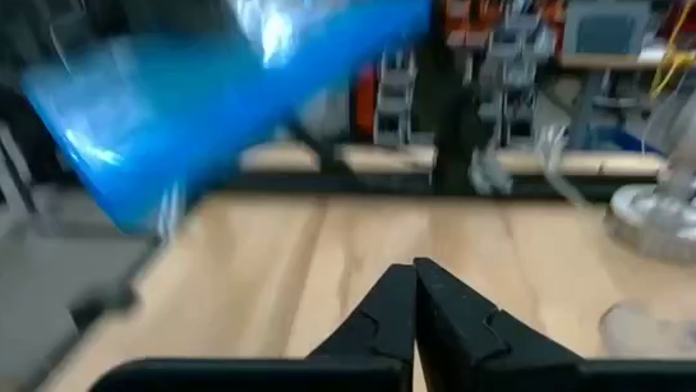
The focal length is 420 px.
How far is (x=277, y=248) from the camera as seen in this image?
499 millimetres

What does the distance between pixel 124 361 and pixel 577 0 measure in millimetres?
2166

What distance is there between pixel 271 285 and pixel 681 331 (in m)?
0.397

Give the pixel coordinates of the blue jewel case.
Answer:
(217, 86)

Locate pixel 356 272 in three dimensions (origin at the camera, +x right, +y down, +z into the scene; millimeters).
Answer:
(10, 84, 454)

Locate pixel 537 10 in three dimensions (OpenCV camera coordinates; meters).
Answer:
(0.875, -0.857, 1.872)

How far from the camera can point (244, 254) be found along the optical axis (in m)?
0.490

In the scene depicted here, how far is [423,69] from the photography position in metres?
0.516

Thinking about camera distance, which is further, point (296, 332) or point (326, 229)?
point (326, 229)

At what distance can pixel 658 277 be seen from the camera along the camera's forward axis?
42.7cm

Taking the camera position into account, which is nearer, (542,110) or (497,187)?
(497,187)

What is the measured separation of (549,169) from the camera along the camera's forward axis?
0.618 meters

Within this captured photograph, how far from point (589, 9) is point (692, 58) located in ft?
1.631

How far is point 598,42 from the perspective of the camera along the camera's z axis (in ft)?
6.137

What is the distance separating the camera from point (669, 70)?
5.787 ft

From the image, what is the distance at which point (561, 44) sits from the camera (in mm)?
1916

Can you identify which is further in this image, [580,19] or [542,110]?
[542,110]

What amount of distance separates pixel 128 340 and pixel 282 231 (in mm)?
208
